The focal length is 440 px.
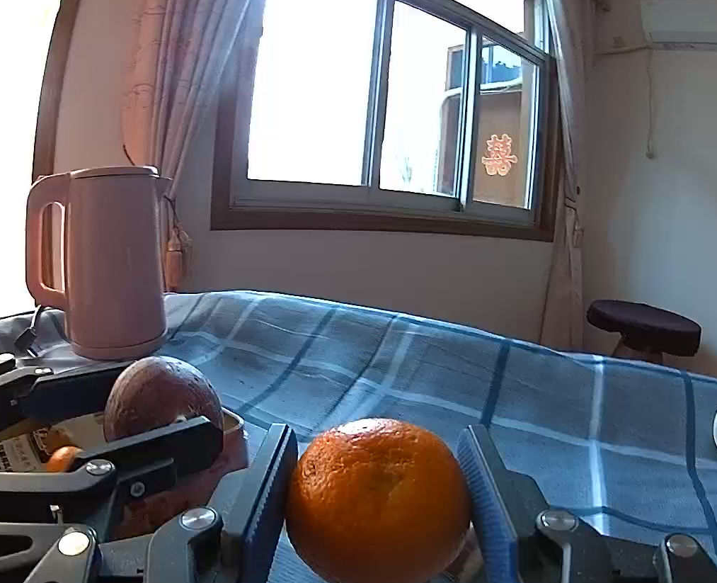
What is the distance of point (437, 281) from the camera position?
180.5 cm

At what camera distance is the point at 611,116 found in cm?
212.0

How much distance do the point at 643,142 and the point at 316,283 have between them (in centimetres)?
201.0

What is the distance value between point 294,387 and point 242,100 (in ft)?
3.54

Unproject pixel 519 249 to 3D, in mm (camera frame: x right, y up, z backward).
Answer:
(816, 220, -2099)

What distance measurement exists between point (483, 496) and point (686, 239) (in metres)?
2.48

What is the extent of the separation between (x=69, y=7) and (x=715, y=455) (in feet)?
5.21

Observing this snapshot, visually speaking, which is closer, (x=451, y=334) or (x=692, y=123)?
(x=451, y=334)

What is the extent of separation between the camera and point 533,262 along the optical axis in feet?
7.17

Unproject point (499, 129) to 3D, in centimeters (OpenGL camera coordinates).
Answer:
(71.0, 84.0, -203.9)

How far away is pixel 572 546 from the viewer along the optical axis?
61mm

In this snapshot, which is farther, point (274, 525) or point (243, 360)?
point (243, 360)

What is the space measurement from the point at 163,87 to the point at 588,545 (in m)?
1.21

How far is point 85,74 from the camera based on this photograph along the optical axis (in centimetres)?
91.3

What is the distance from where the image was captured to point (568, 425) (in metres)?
0.35

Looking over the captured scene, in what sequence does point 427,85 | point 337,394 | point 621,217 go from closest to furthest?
point 337,394 < point 427,85 < point 621,217

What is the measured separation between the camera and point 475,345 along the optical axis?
1.440 ft

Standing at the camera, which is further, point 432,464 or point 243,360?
point 243,360

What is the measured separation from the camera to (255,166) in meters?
1.36

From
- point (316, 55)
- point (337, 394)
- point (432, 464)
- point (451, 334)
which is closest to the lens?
point (432, 464)

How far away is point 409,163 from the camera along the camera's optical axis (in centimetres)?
174.1

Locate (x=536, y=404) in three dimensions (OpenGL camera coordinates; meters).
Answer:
(0.168, -0.104, -0.375)

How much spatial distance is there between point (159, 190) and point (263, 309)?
0.20 meters
